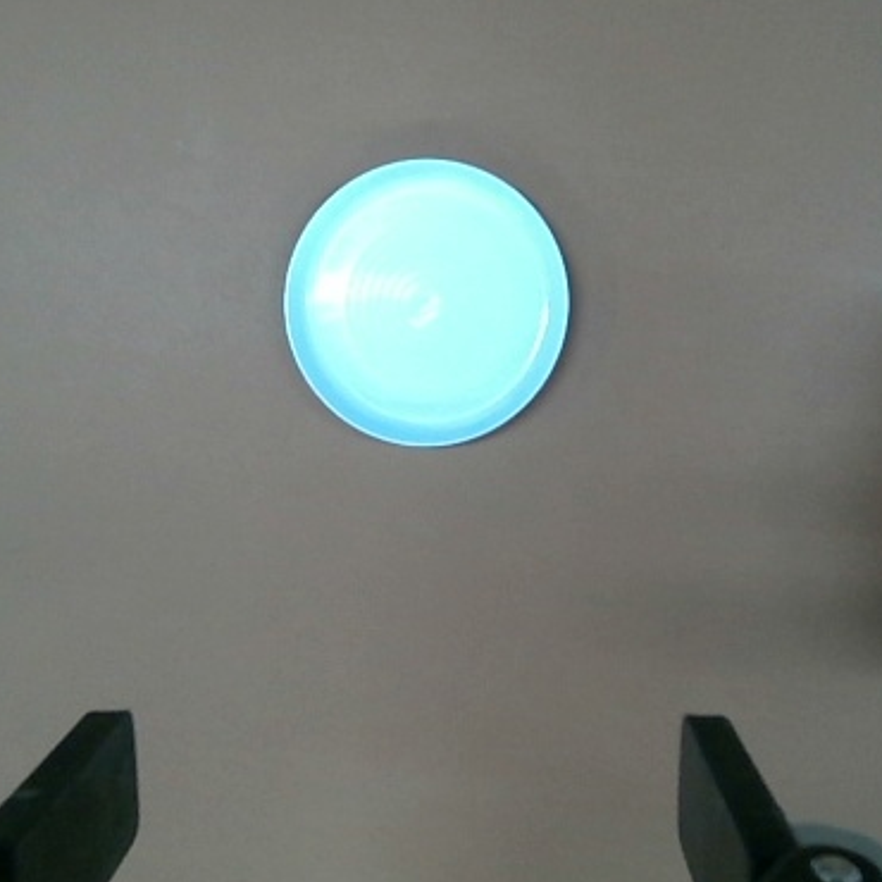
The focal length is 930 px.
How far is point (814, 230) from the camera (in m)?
0.596
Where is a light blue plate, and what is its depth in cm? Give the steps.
Pixel: (427, 282)
Edge pixels: (284, 302), (568, 302)
Apparent span = 568 - 284 = 284 px
True span ≈ 18.5 cm
Depth = focal length · true span / apparent span = 930 · 18.5 / 284 = 60.6 cm
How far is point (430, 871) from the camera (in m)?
0.640
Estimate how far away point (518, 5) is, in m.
0.600
